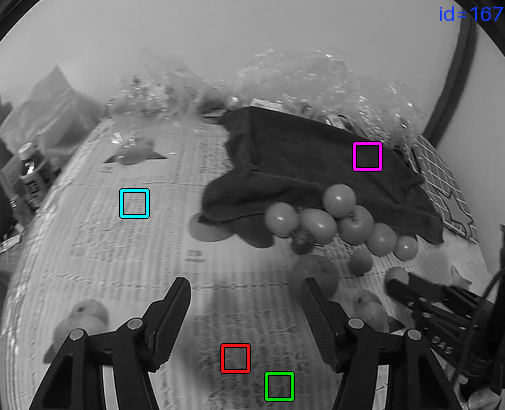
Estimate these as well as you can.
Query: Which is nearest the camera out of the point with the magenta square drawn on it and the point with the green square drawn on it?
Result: The point with the green square drawn on it.
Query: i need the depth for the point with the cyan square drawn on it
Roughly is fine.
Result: 20cm.
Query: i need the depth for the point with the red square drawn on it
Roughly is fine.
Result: 12cm.
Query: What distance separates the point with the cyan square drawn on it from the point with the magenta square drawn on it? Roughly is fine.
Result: 41cm.
